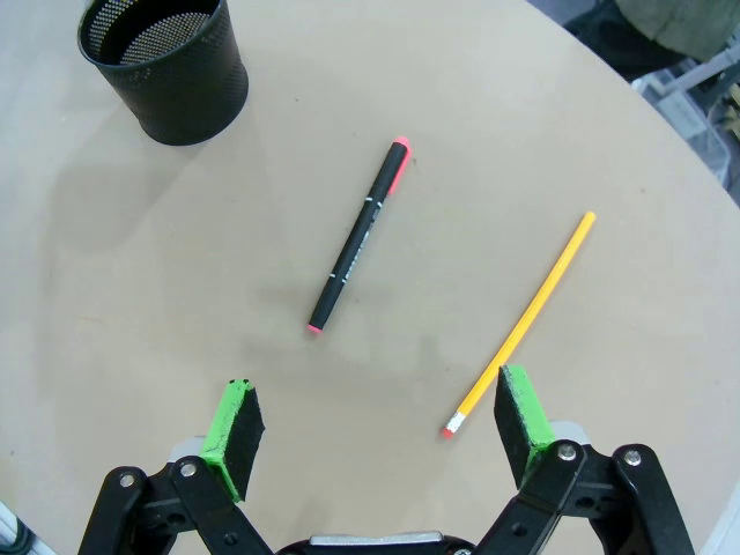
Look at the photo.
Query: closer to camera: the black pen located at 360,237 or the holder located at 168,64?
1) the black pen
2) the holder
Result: 2) the holder
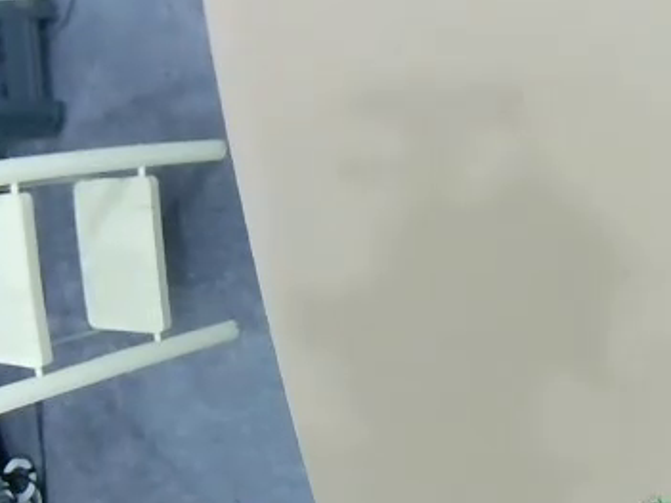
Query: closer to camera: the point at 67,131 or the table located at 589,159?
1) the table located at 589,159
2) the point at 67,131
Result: 1) the table located at 589,159
